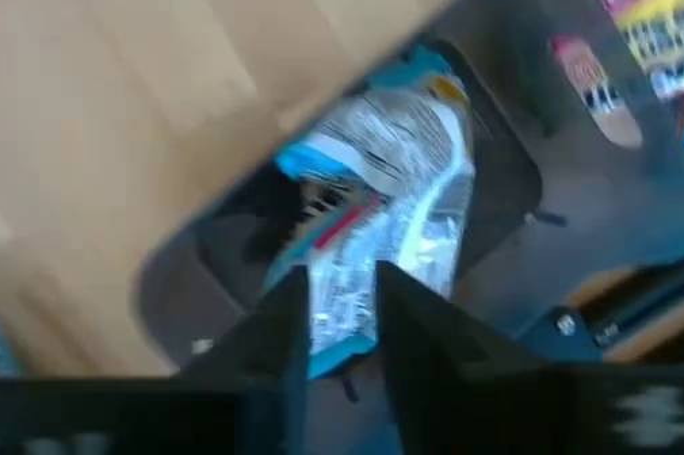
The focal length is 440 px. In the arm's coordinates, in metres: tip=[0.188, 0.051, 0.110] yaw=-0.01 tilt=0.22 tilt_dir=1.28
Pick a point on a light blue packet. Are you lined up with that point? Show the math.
Light blue packet: pixel (388, 211)
Going straight down, the gripper lands at: (305, 210)
Error right in the picture ≈ 0.024 m
Error up in the picture ≈ 0.010 m
Picture right, in the arm's axes = (cos(yaw), sin(yaw)) = (cos(-0.01), sin(-0.01)) = (1.000, -0.010)
Picture up, in the arm's axes = (-sin(yaw), cos(yaw)) = (0.010, 1.000)
Move = error right × picture right + error up × picture up = 0.024 × (1.000, -0.010) + 0.010 × (0.010, 1.000) = (0.024, 0.010) m
New position = tip + move = (0.188, 0.051) + (0.024, 0.010) = (0.212, 0.061) m
Distance to move = √(0.024² + 0.010²) = 0.026 m
Lined up (within 0.02 m)? 0.026 ≥ 0.02, so no
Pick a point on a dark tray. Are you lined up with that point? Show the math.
Dark tray: pixel (599, 199)
Going straight down, the gripper lands at: (305, 210)
Error right in the picture ≈ 0.170 m
Error up in the picture ≈ 0.004 m
Picture right, in the arm's axes = (cos(yaw), sin(yaw)) = (cos(-0.01), sin(-0.01)) = (1.000, -0.010)
Picture up, in the arm's axes = (-sin(yaw), cos(yaw)) = (0.010, 1.000)
Move = error right × picture right + error up × picture up = 0.170 × (1.000, -0.010) + 0.004 × (0.010, 1.000) = (0.170, 0.002) m
New position = tip + move = (0.188, 0.051) + (0.170, 0.002) = (0.358, 0.053) m
Distance to move = √(0.170² + 0.002²) = 0.170 m
Lined up (within 0.02 m)? 0.170 ≥ 0.02, so no
